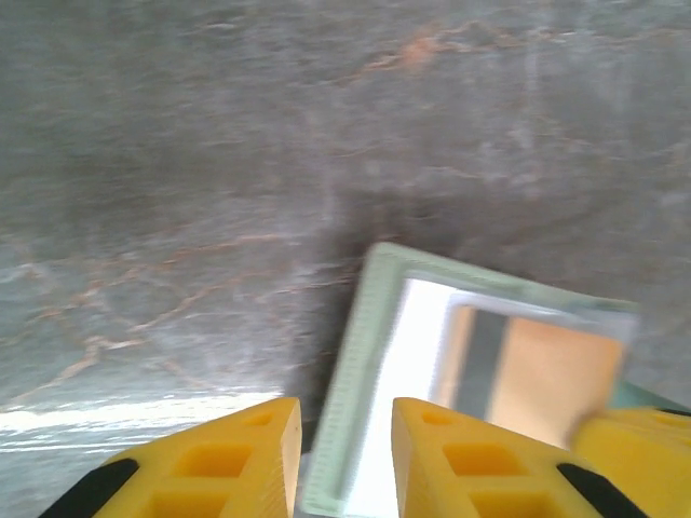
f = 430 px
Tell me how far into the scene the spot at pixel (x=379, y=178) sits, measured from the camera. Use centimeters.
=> 16.4
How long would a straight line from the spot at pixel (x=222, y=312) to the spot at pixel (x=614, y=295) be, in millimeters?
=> 231
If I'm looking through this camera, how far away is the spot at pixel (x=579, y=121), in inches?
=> 8.2
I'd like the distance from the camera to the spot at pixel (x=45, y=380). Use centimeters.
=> 12.6
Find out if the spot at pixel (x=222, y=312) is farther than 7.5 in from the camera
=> Nope.
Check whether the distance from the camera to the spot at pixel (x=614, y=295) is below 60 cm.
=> Yep.
